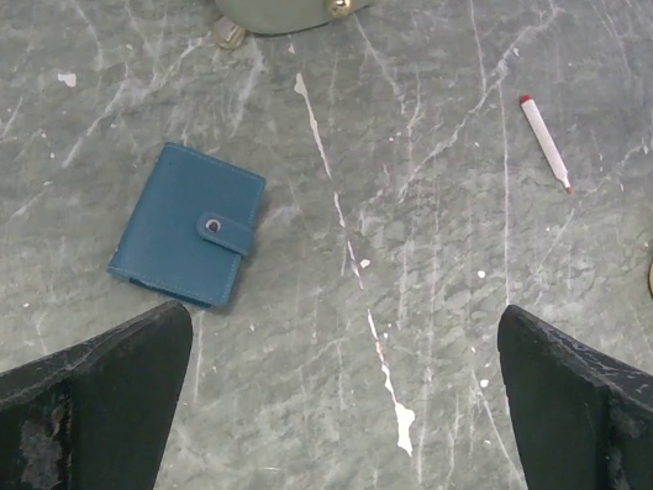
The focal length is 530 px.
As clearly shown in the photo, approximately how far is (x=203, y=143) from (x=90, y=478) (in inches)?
13.62

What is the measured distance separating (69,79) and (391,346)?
12.29 inches

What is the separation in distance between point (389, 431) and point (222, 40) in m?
0.340

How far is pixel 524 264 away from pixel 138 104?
0.356 meters

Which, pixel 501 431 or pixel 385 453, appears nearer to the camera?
pixel 385 453

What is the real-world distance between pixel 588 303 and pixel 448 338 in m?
0.164

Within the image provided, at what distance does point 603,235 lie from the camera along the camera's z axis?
0.530 m

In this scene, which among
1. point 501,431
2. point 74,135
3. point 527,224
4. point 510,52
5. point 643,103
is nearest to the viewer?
point 74,135

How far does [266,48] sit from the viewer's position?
463 mm

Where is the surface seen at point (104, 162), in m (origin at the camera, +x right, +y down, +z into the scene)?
(-0.157, -0.059, 0.391)

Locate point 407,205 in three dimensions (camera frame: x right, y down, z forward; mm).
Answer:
(72, -34, 463)

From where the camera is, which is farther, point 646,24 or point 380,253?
point 646,24

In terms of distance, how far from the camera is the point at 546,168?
531mm

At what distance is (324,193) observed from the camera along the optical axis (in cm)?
44.0

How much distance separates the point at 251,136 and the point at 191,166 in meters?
0.063

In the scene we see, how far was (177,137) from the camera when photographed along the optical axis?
414mm

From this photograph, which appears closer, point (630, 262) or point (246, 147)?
point (246, 147)

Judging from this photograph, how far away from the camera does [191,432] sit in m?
0.356

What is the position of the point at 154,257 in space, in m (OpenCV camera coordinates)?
(-0.114, 0.008, 0.365)

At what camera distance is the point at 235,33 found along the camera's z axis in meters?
0.444

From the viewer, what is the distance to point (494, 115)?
20.86 inches

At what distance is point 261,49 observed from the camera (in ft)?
1.512

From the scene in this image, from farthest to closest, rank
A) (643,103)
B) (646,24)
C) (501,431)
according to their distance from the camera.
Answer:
(646,24)
(643,103)
(501,431)
